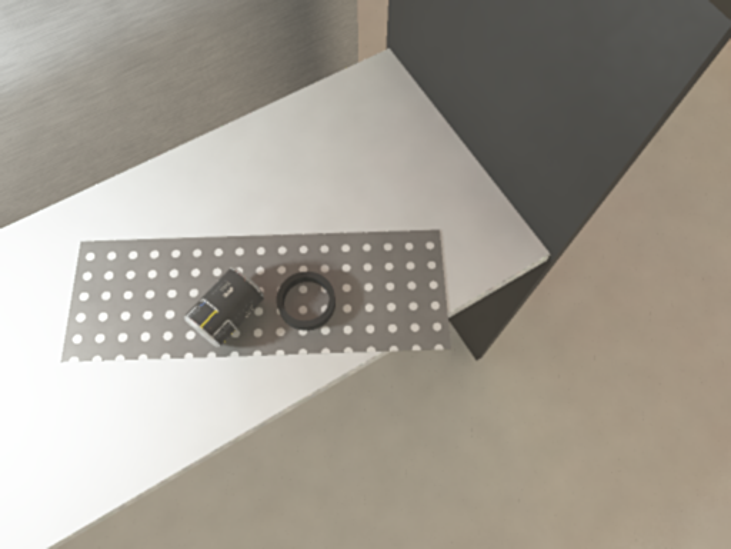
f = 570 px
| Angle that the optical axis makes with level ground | 68° |
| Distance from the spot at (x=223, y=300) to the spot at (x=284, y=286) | 10.8 cm |
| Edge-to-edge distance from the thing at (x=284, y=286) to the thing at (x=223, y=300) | 2.0 cm |
